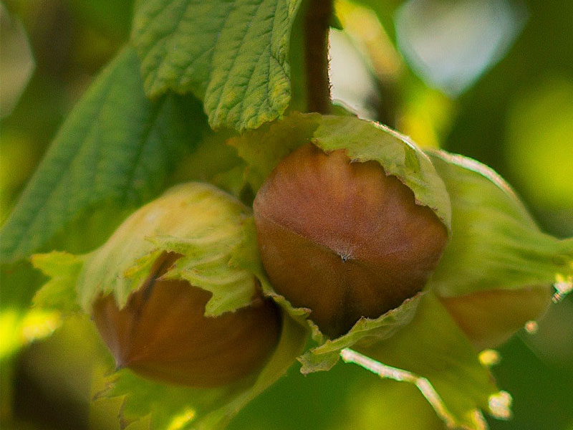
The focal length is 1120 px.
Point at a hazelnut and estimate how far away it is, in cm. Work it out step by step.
Pixel: (344, 237)
Endpoints: (262, 185), (422, 287)
Size in pixels = sqrt((422 - 262)^2 + (287 - 185)^2) = 190 px
Actual size: about 1.7 cm
Depth = focal length * actual size / size in pixels = 1120 * 1.7 / 190 = 10.0 cm
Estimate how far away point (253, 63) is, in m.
0.109
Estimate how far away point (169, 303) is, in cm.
10.4
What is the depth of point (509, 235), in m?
0.110
